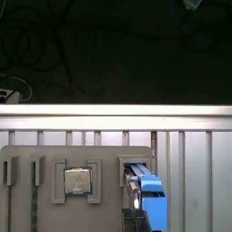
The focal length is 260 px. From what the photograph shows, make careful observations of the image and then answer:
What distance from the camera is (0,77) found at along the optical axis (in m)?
1.185

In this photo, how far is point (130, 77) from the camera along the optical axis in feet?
3.932

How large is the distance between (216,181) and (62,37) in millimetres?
1023

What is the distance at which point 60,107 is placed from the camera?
36.3 centimetres

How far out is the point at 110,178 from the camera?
1.150 feet

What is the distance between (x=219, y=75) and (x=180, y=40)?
24.8 centimetres

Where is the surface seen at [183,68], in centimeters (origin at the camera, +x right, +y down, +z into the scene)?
(31.4, -22.2, 121.2)

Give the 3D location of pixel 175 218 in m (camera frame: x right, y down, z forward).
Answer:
(0.083, 0.143, 0.358)

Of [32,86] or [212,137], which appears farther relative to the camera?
[32,86]

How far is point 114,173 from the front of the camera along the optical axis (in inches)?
13.85

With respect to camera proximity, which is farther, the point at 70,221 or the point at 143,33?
the point at 143,33

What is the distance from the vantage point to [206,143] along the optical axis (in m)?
0.367

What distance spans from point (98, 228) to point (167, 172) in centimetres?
12.2

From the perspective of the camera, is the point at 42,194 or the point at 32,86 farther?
the point at 32,86

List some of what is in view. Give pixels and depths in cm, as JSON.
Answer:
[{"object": "square chip", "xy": [78, 183], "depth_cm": 33.7}, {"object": "grey holder plate", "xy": [77, 225], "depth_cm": 34.6}, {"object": "disk", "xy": [153, 205], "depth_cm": 20.3}]

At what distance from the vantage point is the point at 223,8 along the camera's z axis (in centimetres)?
122.7

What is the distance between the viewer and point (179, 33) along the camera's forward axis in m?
1.216

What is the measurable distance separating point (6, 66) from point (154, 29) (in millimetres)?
700
